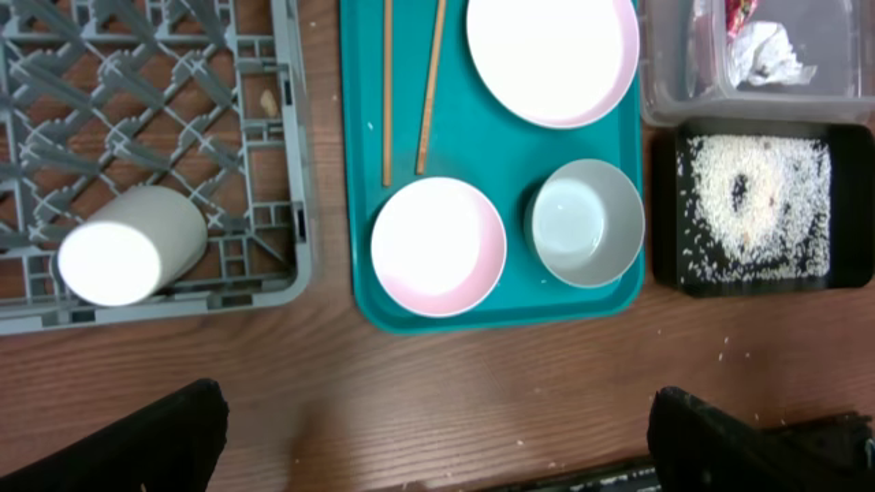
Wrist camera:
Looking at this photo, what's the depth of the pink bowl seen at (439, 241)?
16.2 inches
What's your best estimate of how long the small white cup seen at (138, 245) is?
3.9 inches
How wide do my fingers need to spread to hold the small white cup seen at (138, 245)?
2.5 inches
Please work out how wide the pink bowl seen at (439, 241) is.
4.7 inches
